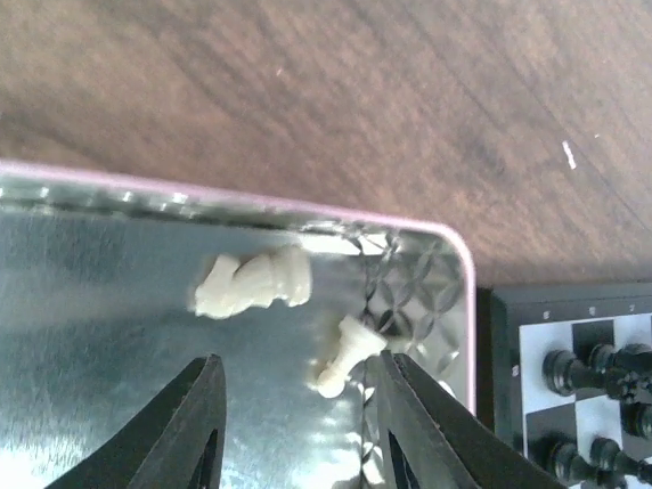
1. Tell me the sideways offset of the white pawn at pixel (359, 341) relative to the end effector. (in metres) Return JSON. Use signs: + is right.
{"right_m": 0.018}
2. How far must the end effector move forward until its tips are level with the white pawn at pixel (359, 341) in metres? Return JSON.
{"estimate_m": 0.038}
